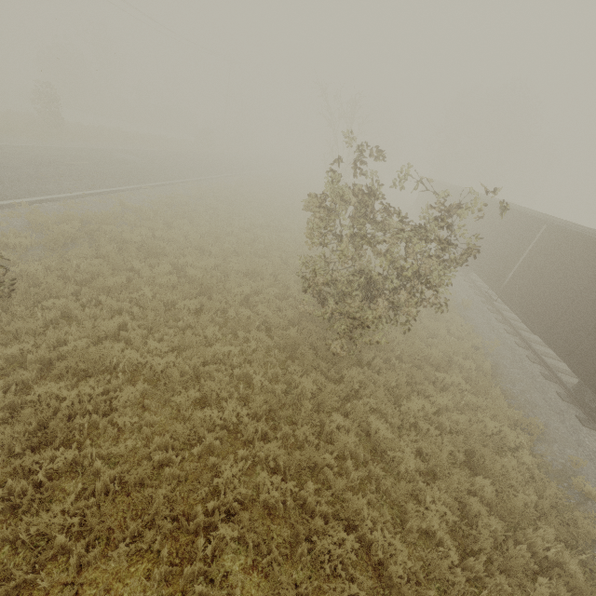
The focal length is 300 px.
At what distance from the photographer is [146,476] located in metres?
4.73

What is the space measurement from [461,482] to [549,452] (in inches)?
140

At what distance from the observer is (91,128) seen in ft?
87.7

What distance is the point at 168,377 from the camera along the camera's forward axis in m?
6.71

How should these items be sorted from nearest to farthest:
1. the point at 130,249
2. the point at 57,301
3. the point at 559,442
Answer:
the point at 57,301, the point at 559,442, the point at 130,249

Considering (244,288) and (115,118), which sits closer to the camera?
(244,288)

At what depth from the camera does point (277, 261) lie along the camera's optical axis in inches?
520

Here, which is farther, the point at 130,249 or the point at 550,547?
the point at 130,249

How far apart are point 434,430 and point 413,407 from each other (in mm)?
678

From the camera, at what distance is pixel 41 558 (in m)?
3.71

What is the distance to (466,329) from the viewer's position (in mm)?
12984

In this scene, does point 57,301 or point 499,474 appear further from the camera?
point 57,301

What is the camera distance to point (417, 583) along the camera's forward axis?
4.83 metres

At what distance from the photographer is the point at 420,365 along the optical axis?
10117 millimetres

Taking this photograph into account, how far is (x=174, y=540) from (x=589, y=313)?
1242 cm

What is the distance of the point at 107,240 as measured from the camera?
10148 millimetres

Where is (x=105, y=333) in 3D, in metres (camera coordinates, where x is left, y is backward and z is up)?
(4.61, -7.14, -0.86)

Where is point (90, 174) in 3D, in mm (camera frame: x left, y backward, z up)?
(11168, -16062, 6651)

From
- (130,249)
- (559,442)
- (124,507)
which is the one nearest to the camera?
(124,507)
